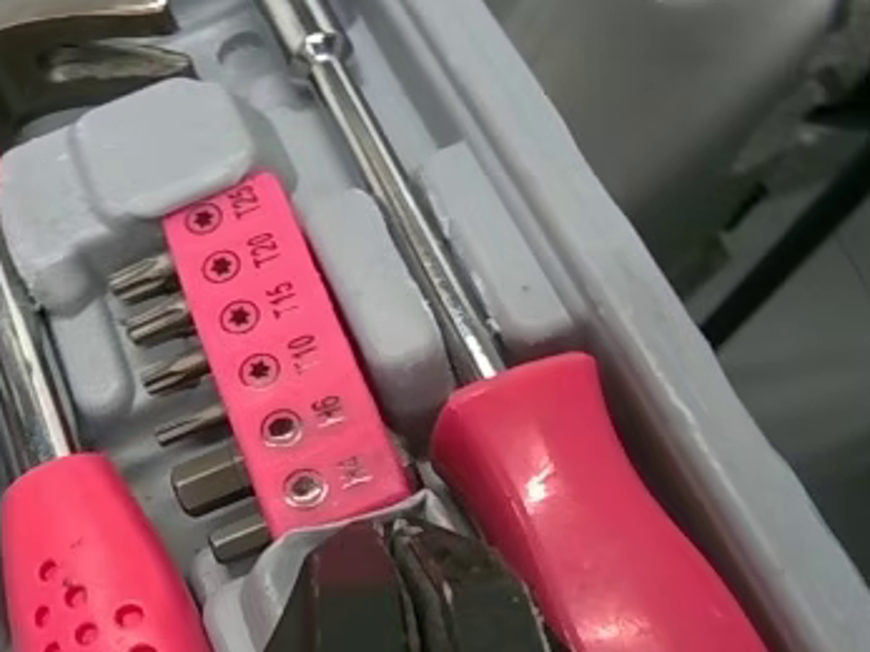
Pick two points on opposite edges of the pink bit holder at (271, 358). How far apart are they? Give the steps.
Real span ≈ 1.5 cm
Endpoints: (214, 380), (343, 332)
Span in the image = √((343 - 214)² + (380 - 332)²) = 138 px
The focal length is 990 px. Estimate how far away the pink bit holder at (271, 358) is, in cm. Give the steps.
Depth = focal length · real span / span in the image = 990 · 1.5 / 138 = 10.8 cm
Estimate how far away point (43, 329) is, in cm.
12.0
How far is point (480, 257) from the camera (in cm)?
11.1
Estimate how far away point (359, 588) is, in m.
0.08
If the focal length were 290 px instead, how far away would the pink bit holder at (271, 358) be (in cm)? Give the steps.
Depth = focal length · real span / span in the image = 290 · 1.5 / 138 = 3.2 cm
